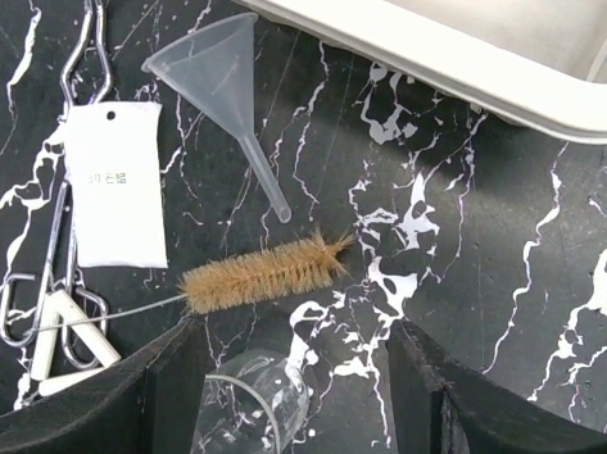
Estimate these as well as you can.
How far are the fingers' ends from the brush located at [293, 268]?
142 mm
